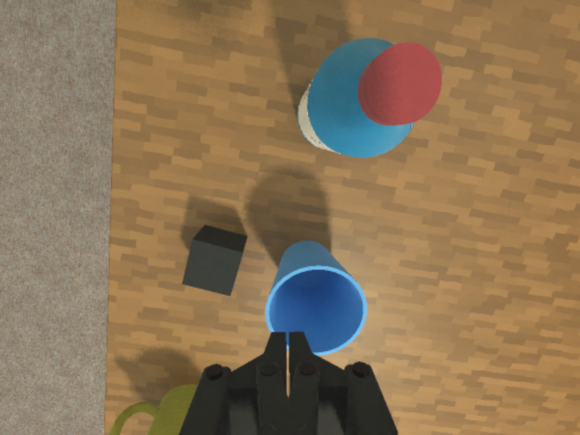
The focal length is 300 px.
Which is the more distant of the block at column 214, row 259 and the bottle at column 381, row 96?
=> That would be the block.
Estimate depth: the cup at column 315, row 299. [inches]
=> I'd estimate 12.2in.
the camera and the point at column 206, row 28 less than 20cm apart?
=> no
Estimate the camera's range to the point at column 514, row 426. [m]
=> Close to 0.399m.
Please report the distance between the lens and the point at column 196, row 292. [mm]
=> I'd estimate 332mm.
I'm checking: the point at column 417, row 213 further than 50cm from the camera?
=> no
